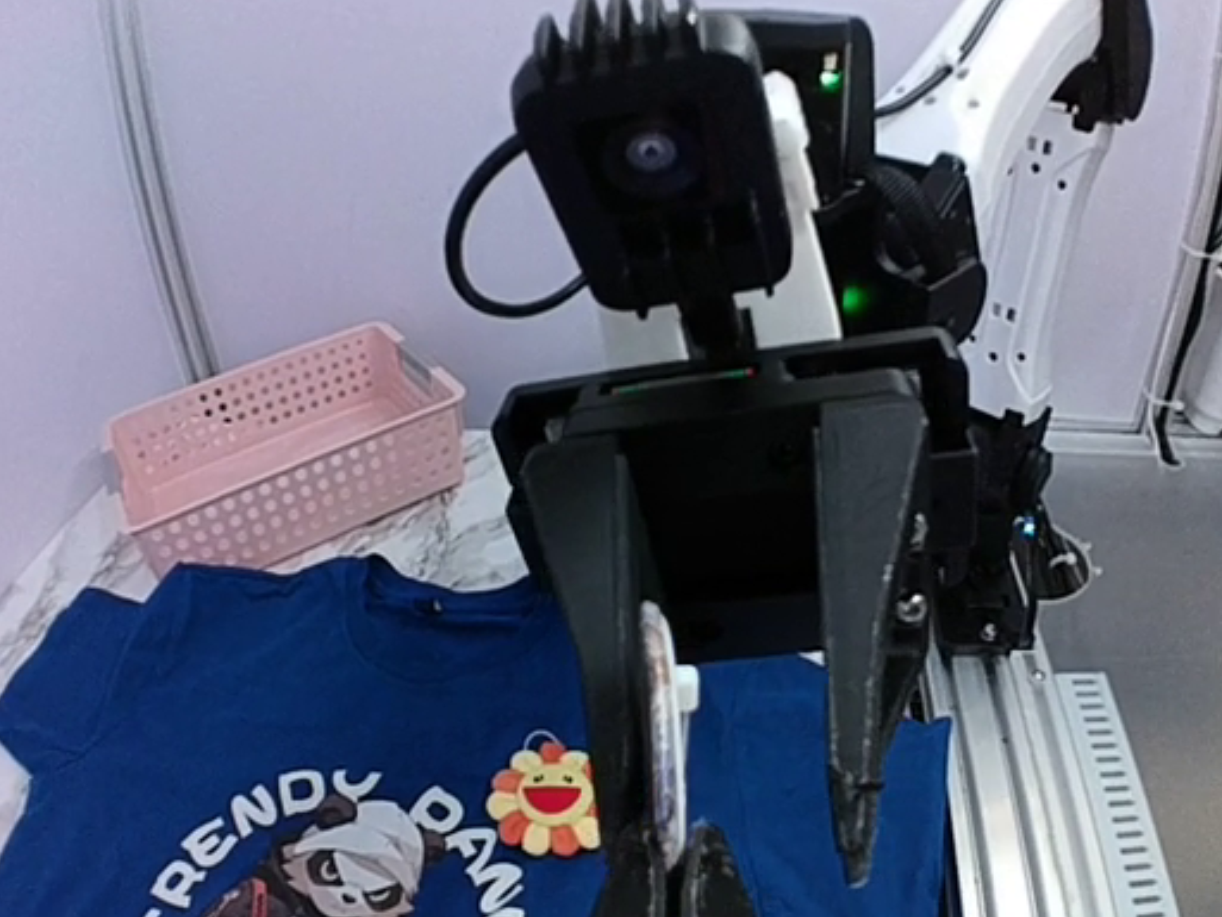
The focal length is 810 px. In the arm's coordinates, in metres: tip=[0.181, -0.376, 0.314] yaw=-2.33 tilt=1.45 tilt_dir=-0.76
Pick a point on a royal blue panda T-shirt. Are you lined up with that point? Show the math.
Royal blue panda T-shirt: at (313, 806)
Where the gripper would land, going straight down: (671, 861)
Offset right in the image ≈ -0.204 m
Offset up in the image ≈ 0.177 m
Image right, in the arm's axes = (cos(yaw), sin(yaw)) = (cos(-2.33), sin(-2.33)) = (-0.688, -0.725)
Image up, in the arm's axes = (-sin(yaw), cos(yaw)) = (0.725, -0.688)
Move = offset right × image right + offset up × image up = -0.204 × (-0.688, -0.725) + 0.177 × (0.725, -0.688) = (0.269, 0.026) m
Target = tip + move = (0.181, -0.376) + (0.269, 0.026) = (0.450, -0.350) m
Length of the move = √(0.269² + 0.026²) = 0.270 m
Lined up (within 0.02 m)? 0.270 ≥ 0.02, so no
